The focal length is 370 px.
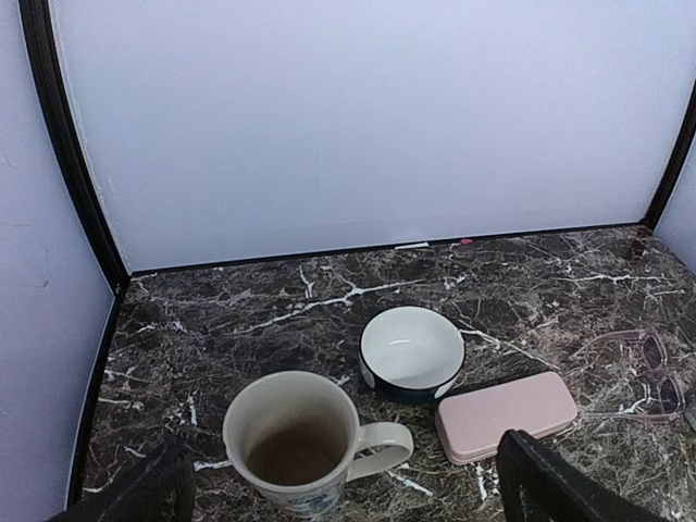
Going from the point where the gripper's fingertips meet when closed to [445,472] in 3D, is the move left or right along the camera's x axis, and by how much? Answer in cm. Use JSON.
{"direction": "right", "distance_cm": 10.6}

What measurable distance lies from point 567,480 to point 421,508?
1.002 feet

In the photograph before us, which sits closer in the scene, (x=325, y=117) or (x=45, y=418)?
(x=45, y=418)

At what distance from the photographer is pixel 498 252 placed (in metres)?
0.603

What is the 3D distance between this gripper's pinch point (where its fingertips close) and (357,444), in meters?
0.146

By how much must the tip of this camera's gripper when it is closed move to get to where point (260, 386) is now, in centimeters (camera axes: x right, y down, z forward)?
(-6.0, 3.7, 16.8)

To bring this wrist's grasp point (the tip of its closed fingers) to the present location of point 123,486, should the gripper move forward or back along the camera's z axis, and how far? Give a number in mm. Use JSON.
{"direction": "back", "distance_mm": 29}

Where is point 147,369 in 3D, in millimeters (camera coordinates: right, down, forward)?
(-242, 135, 417)

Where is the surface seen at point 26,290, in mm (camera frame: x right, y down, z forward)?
(-359, 33, 324)

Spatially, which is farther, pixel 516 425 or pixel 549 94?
pixel 549 94

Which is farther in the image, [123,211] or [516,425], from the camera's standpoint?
[123,211]

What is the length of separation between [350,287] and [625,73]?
2.081 feet

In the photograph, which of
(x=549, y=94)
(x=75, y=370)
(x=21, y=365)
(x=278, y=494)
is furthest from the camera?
(x=549, y=94)

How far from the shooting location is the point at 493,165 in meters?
0.571

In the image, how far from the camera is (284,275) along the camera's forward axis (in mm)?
555

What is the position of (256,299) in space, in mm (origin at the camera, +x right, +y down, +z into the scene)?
(-117, 53, 518)

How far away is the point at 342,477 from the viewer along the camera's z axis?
23.0 centimetres

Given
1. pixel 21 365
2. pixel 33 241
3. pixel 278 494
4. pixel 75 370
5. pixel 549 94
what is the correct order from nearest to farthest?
pixel 278 494, pixel 21 365, pixel 33 241, pixel 75 370, pixel 549 94

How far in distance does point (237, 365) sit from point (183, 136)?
0.309 metres

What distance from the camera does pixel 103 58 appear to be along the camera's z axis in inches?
14.13

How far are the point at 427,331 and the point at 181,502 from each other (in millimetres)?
356

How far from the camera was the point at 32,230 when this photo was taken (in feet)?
1.134

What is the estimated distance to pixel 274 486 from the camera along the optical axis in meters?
0.201

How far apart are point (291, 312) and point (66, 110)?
1.396 feet

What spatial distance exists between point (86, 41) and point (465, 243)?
655mm

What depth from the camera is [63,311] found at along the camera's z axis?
40.2 cm

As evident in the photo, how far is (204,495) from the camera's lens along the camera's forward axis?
0.997 ft
